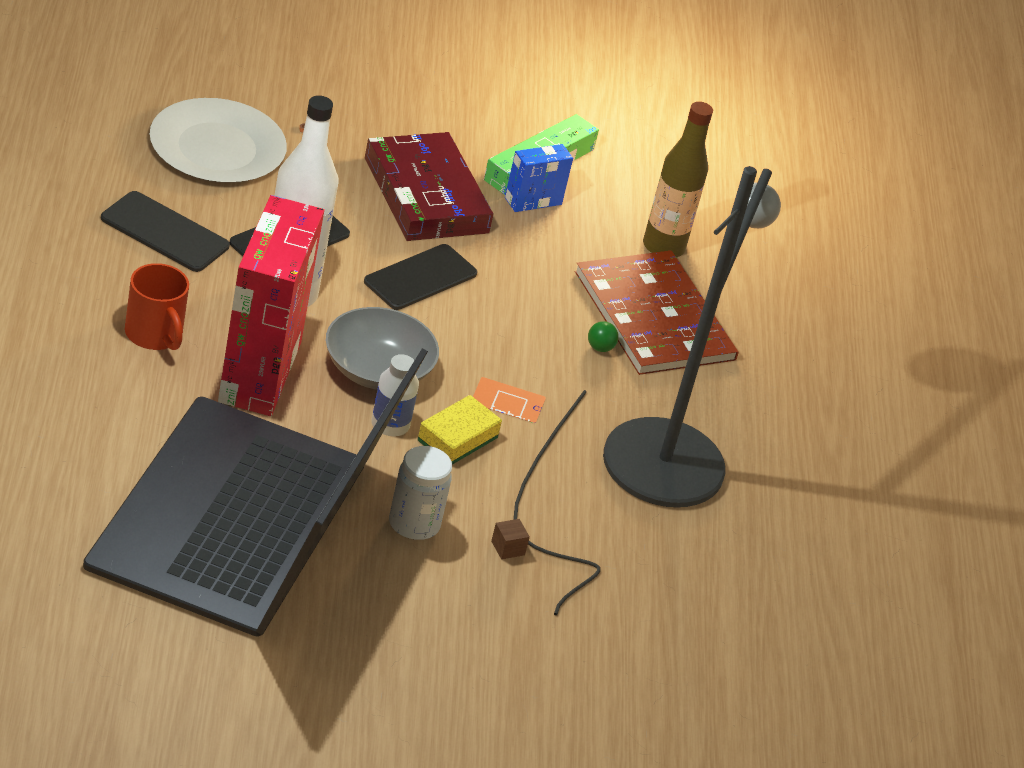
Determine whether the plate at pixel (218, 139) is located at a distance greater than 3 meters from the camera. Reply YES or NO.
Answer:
YES
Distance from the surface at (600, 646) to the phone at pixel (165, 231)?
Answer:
0.85 meters
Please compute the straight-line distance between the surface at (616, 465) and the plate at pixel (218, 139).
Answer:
0.77 meters
